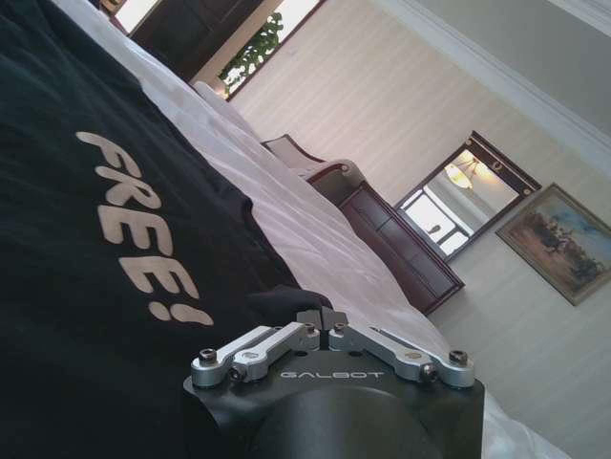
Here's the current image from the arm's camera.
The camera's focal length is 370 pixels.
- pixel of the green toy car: not in frame
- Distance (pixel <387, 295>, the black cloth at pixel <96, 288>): 3 feet
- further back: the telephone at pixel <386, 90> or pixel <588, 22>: telephone not found
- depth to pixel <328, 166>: 10 feet
